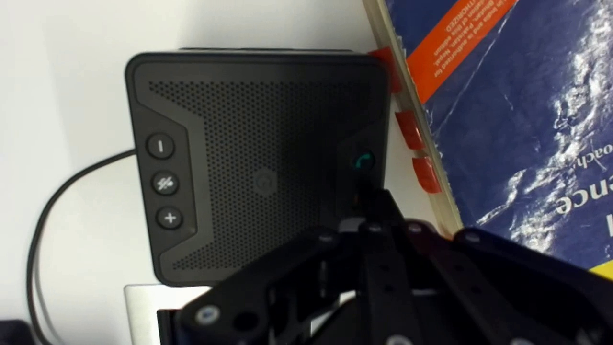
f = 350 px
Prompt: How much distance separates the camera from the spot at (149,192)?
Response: approx. 6.6 inches

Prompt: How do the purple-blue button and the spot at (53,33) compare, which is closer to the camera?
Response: not visible

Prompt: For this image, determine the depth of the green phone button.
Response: approx. 6.7 inches

